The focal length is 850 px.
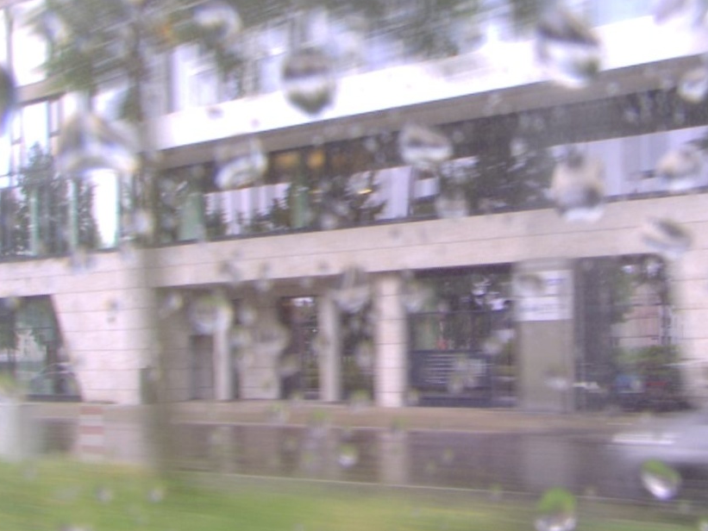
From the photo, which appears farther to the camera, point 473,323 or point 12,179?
point 12,179

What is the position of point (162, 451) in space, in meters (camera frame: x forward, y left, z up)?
(7.24, 1.55, -1.49)

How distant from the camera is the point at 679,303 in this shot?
17181mm

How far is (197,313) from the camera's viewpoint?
28501mm

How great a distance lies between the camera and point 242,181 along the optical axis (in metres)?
28.7

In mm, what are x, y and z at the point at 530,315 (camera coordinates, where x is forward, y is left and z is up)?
(18766, -3994, -1071)

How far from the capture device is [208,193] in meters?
26.5

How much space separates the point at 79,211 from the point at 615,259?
60.9 ft

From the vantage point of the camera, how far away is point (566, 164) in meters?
4.39

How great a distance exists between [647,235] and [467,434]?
6226mm

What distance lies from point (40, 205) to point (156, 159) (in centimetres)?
2533

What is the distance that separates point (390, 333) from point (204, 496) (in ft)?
49.6

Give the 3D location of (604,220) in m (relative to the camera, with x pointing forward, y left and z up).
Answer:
(18.61, -5.63, 1.01)

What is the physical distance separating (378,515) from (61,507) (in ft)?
11.8

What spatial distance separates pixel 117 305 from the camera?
2838 cm

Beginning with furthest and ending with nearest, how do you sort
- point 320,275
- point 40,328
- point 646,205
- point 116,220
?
1. point 40,328
2. point 116,220
3. point 320,275
4. point 646,205

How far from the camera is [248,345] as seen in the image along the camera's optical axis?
27.9 meters

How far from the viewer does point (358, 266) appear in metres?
22.7

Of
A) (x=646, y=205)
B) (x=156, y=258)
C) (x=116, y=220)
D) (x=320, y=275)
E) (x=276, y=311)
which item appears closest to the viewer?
(x=156, y=258)

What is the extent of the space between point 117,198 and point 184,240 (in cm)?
339

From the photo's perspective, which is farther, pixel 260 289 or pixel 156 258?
pixel 260 289

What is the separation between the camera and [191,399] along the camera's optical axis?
88.0 ft
